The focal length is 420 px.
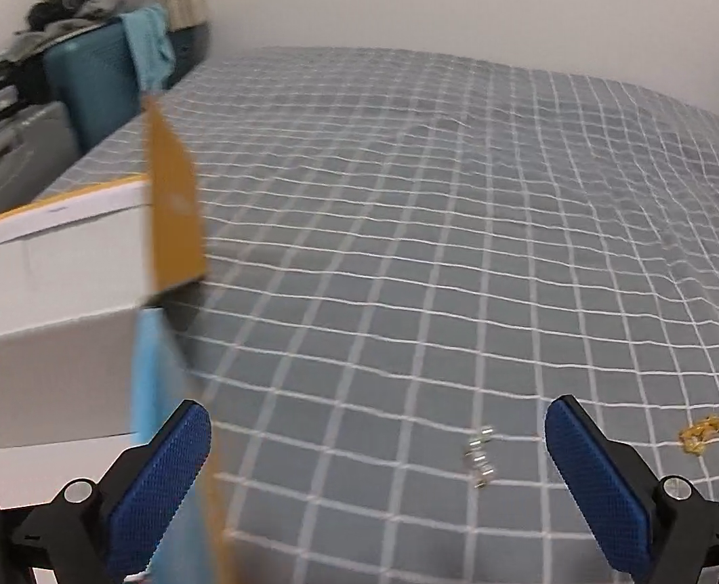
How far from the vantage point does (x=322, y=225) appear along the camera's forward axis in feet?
1.571

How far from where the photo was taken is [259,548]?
0.215 m

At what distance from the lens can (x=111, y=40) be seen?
696 millimetres

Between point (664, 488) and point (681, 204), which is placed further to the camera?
point (681, 204)

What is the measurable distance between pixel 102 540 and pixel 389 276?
36.3 centimetres

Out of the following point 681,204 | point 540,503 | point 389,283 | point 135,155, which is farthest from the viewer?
point 135,155

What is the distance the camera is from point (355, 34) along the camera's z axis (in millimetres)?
932

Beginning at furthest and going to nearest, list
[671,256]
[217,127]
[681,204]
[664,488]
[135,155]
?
[217,127], [135,155], [681,204], [671,256], [664,488]

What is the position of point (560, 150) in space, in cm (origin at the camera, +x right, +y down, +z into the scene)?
(35.2, -25.2, 64.5)

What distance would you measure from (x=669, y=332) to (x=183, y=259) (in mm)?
453

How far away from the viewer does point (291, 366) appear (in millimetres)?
321

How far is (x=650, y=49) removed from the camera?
0.726 meters

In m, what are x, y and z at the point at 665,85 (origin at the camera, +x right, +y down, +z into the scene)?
(0.794, -0.545, 0.771)

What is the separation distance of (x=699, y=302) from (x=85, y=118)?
3.698 feet

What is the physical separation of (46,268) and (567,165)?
758mm

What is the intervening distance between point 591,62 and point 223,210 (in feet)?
3.086

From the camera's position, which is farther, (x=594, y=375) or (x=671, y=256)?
(x=671, y=256)

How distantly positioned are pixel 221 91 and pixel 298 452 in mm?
860

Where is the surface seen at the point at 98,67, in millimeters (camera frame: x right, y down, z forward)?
(-581, -491, 686)

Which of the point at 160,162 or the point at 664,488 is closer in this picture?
the point at 664,488

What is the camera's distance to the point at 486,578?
0.641ft

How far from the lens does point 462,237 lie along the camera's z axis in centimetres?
46.0

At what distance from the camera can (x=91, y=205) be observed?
1.253 feet
